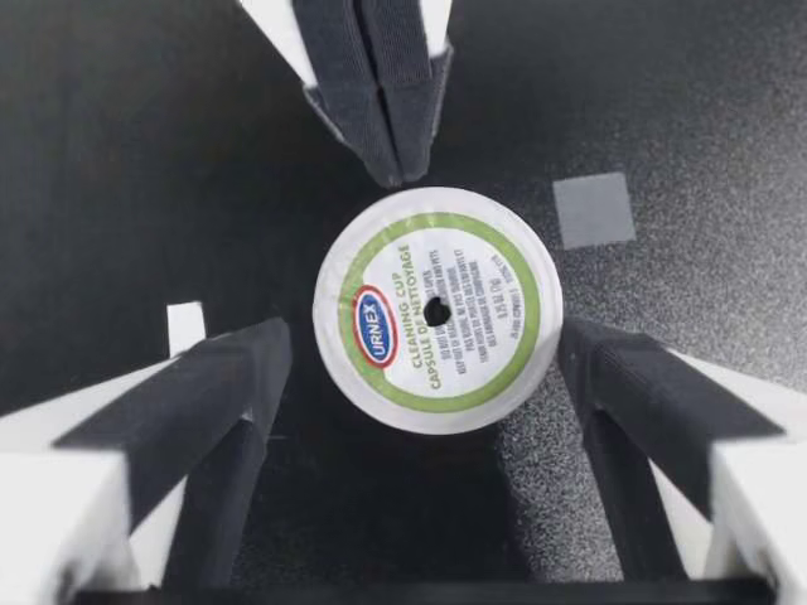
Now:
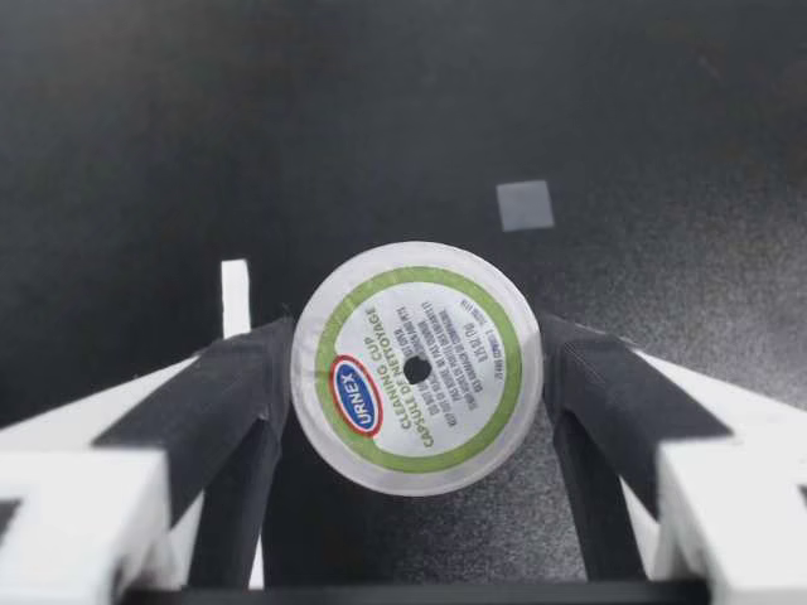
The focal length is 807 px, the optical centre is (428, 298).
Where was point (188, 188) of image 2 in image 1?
[115, 196]
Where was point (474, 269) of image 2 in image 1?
moved
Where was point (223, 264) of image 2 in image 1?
[169, 307]
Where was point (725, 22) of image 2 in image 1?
out of view
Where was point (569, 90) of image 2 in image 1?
[654, 39]
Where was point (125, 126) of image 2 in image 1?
[25, 106]
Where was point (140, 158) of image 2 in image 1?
[48, 152]
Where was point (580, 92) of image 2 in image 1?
[671, 43]
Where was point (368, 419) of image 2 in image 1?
moved
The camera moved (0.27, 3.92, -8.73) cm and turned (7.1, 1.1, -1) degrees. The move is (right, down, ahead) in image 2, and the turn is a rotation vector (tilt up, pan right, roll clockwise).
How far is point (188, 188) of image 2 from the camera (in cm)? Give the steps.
Match in image 1: (115, 196)
Lens distortion: small
Without the rotation = (115, 196) rotated by (-7.1, -1.1, 1) degrees = (101, 291)
Shift in y = 291 - 188 = 103 px
Pixels from centre = 291 - 298 = -7 px
Depth = (focal length * move down - pixels from centre * move ahead) / shift = (807 * 3.92 - (-7) * (-8.73)) / 103 = (3163.44 - 61.11) / 103 = 3102.33 / 103 = 30.1 cm
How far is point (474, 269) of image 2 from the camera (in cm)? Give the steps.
Match in image 1: it moved, so can't triangulate
Depth ≈ 12.9 cm
